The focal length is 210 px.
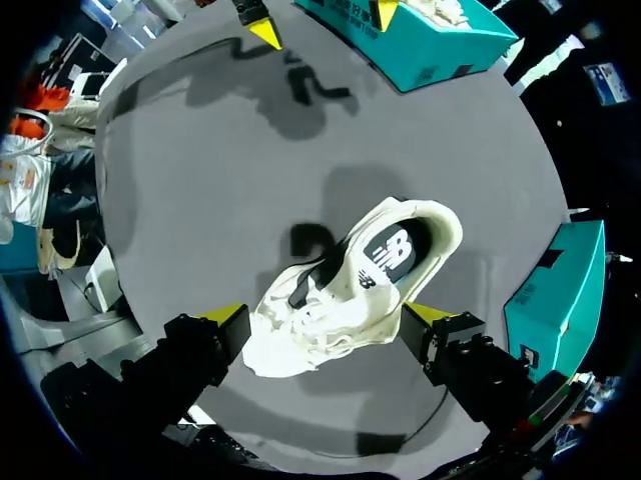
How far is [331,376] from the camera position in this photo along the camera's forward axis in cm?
26.1

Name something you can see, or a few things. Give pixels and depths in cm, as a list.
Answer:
- sneaker (346, 292): 17.2 cm

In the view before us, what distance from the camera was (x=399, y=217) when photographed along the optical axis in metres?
0.178

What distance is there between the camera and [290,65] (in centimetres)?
26.8

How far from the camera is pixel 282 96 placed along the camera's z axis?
0.877ft

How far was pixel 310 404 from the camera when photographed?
26.0cm

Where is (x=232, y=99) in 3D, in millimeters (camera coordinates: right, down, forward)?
(-147, -208, 268)

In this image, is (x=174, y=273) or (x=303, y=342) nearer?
(x=303, y=342)

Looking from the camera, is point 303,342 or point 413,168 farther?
point 413,168

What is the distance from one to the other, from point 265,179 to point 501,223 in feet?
1.222

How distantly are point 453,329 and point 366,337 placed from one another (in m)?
0.111

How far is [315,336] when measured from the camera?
0.573ft

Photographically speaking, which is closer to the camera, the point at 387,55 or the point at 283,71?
the point at 387,55

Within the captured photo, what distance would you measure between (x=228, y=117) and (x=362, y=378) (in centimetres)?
44.6

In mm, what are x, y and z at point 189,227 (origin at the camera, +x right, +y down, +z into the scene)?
(-198, -4, 266)

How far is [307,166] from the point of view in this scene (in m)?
0.266

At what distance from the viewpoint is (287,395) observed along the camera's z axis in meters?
0.261

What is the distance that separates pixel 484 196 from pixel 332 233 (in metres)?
0.248
